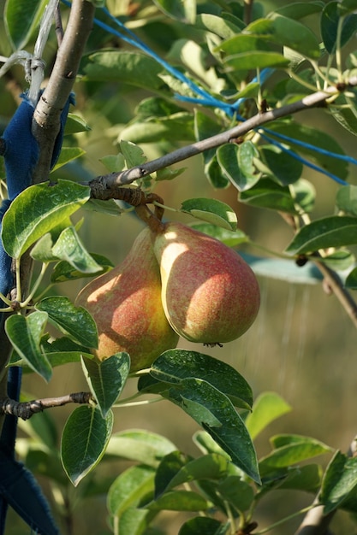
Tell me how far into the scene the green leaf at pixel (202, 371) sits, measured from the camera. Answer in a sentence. Looking through the camera, the green leaf at pixel (202, 371) is about 80.4 centimeters away.
